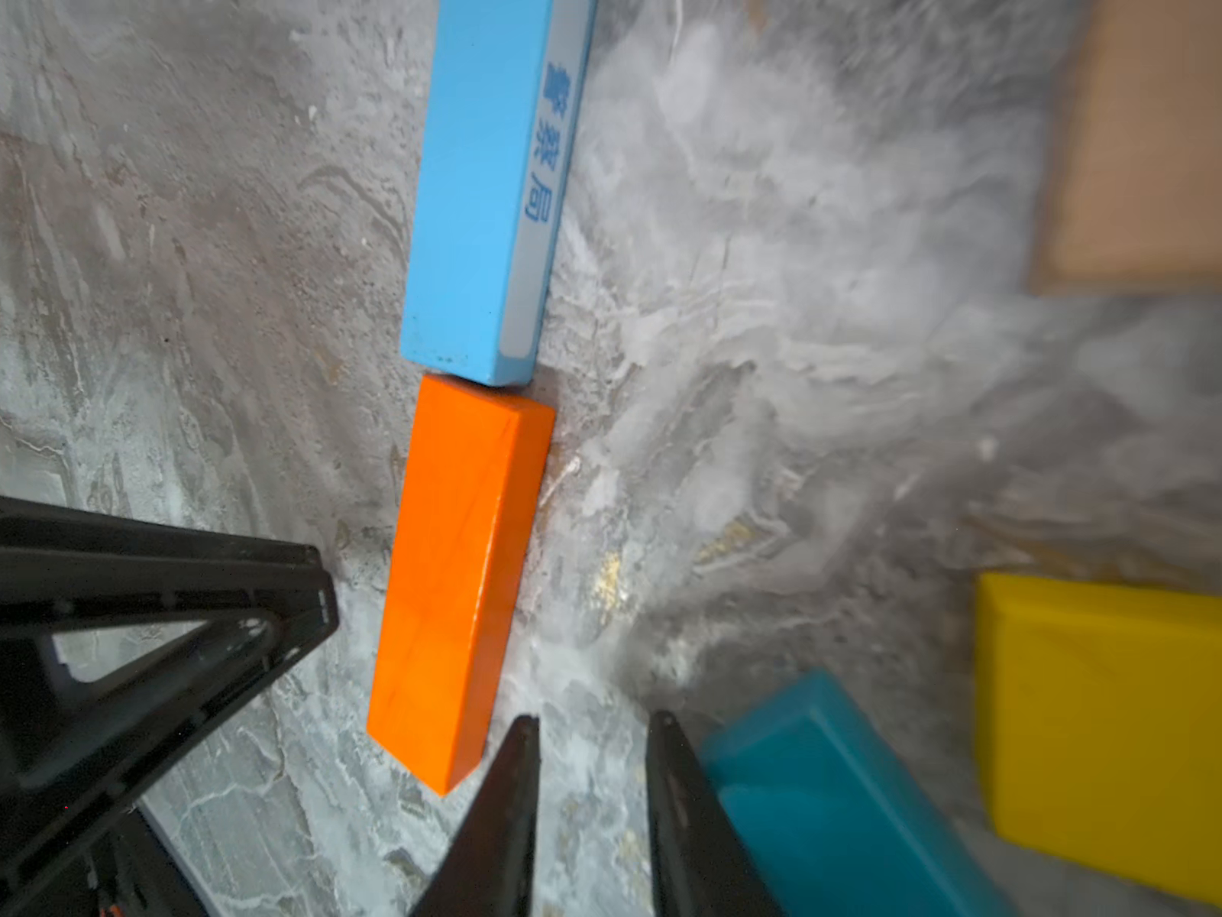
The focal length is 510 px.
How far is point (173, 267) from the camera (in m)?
0.19
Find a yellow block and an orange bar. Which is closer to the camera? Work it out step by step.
Yellow block: pixel (1169, 727), depth ≈ 5.8 cm
Orange bar: pixel (482, 431), depth ≈ 10.4 cm
Compare the depths: 5.8 < 10.4
Answer: yellow block
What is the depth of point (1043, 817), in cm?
6.4
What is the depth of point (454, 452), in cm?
10.8
